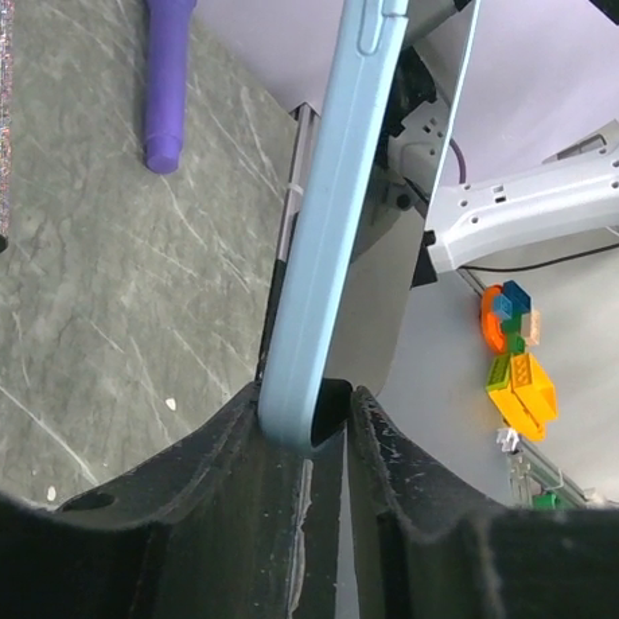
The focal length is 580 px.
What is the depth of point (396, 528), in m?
0.061
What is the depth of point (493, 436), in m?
0.852
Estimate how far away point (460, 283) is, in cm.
95.8
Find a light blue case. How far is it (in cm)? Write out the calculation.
Location: (369, 41)
Endpoints: (300, 214), (357, 227)
Apparent size = sqrt((357 - 300)**2 + (227 - 214)**2) = 58 px
True size ~ 1.2 cm
Distance from the camera = focal length * true size / apparent size = 580 * 1.2 / 58 = 12.0 cm
